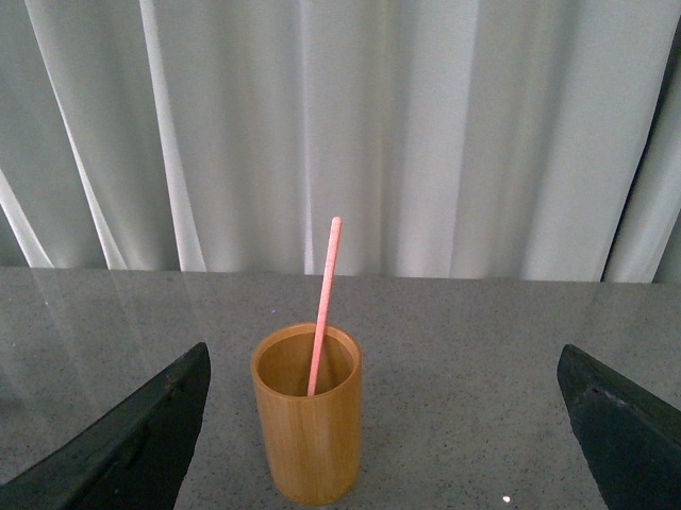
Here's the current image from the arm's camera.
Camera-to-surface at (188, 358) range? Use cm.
9.0
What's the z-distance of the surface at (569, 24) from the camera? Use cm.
47.1
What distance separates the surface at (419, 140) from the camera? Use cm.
55.1
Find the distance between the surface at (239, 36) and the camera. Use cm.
51.1
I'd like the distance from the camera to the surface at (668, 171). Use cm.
53.0
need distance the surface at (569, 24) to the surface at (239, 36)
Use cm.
38.2
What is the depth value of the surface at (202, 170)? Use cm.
58.2
